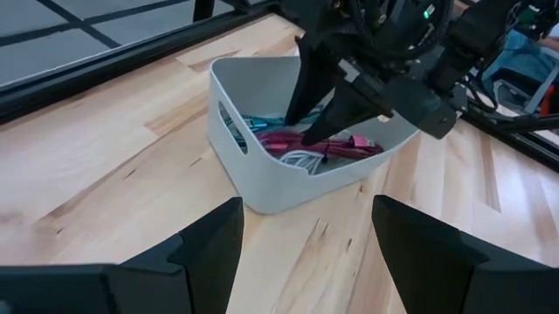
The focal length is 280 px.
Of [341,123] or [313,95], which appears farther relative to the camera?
[313,95]

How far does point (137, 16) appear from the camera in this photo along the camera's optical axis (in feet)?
6.417

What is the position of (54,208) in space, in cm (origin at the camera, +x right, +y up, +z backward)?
(-16.8, -3.6, -20.7)

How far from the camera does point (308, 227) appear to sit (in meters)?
0.269

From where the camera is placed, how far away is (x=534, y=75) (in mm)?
1897

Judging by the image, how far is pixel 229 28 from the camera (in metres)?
0.465

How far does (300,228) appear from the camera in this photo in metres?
0.265

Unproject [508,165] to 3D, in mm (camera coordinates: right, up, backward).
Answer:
(390, -10, -482)

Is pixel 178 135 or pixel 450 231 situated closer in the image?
pixel 450 231

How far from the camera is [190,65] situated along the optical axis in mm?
373

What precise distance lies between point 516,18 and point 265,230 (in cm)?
53.4

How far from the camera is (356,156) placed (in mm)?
318

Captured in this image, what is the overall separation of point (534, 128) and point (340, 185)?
444 millimetres

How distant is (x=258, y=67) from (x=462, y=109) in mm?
422

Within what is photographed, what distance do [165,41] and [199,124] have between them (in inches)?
5.56

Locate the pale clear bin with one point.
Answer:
(261,174)

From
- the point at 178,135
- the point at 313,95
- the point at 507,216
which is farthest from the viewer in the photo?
the point at 507,216

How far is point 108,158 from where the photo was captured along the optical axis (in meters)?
0.248
